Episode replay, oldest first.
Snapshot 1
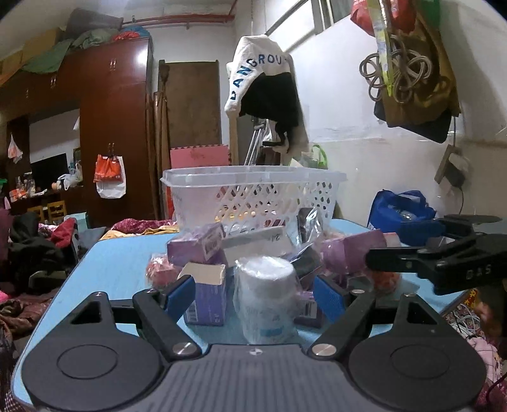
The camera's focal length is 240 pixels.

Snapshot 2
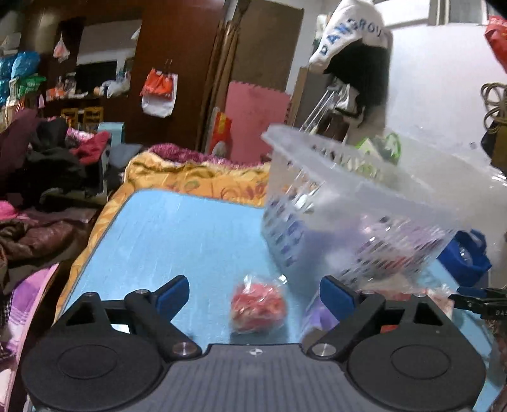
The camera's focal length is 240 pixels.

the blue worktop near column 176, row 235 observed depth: 256 mm
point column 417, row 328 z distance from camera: 61 mm
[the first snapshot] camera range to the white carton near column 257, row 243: 254 mm
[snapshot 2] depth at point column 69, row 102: 1756 mm
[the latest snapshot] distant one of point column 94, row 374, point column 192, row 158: point column 192, row 158
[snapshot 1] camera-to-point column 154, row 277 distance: 252 mm
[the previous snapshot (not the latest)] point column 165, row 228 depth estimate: 1227 mm
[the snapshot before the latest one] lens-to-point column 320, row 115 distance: 1208 mm
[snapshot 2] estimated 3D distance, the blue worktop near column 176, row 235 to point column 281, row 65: 2821 mm
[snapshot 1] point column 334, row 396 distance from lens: 42 mm
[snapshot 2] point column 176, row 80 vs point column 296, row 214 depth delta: 1648 mm
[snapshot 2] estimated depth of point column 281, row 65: 2314 mm
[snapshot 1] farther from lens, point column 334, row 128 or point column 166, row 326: point column 334, row 128
